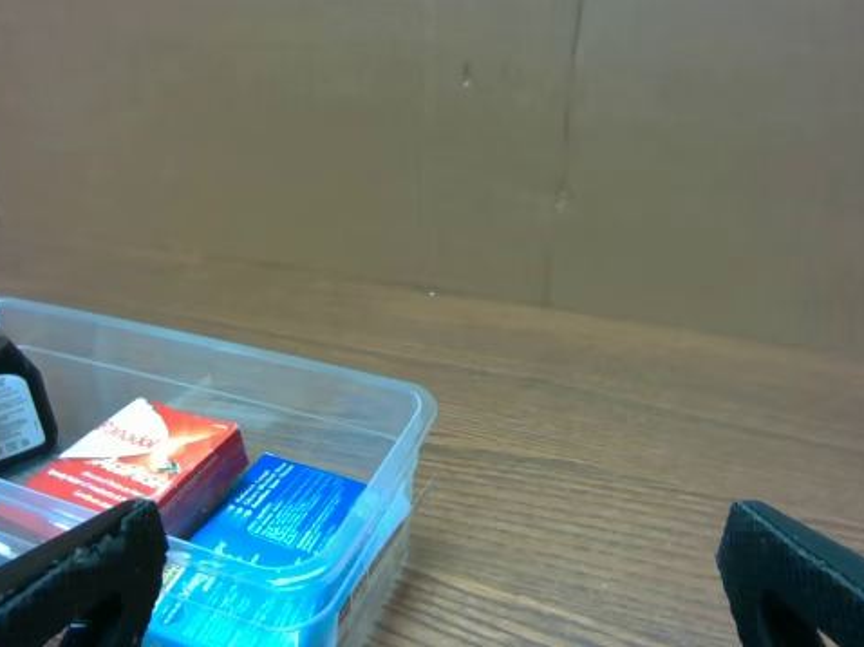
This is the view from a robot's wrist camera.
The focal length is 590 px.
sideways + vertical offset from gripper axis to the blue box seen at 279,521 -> 8.0 cm to the left; 14.6 cm down
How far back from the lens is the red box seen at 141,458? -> ~28.1 cm
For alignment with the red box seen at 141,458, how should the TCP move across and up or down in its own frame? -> 14.1 cm to the left; 10.6 cm down
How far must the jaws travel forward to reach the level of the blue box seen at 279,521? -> ~15.6 cm
